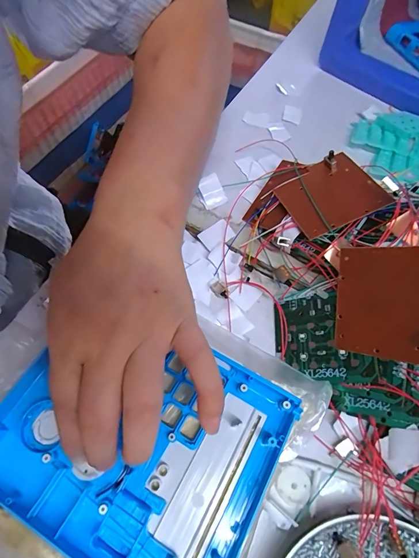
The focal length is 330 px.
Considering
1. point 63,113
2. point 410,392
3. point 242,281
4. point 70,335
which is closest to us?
point 70,335

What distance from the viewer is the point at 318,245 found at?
270mm

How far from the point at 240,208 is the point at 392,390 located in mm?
195

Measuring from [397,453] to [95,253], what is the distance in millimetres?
228

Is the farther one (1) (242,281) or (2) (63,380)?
(1) (242,281)

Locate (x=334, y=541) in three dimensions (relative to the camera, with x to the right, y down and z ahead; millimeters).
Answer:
(79, 165, 205)

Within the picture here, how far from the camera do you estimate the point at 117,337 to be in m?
0.166

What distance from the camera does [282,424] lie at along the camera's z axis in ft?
0.695

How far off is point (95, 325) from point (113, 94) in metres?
1.101

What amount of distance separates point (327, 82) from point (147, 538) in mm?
509

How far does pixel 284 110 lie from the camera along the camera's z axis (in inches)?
15.06

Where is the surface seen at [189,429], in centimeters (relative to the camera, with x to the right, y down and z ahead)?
(-1.3, 9.9, 21.4)

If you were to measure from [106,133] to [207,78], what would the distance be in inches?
37.36

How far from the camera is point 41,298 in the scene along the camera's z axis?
0.278m

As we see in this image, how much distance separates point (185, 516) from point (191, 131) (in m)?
0.249

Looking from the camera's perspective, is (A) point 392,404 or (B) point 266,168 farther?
(B) point 266,168

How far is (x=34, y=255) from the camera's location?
0.322 m

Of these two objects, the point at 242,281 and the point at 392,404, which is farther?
the point at 242,281

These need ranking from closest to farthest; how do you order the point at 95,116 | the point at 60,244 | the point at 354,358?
1. the point at 354,358
2. the point at 60,244
3. the point at 95,116

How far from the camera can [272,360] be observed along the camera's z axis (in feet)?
0.778

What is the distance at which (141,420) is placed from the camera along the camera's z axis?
16.2cm

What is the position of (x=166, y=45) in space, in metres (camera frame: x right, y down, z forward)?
(-0.032, -0.172, 0.241)

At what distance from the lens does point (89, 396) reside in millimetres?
163
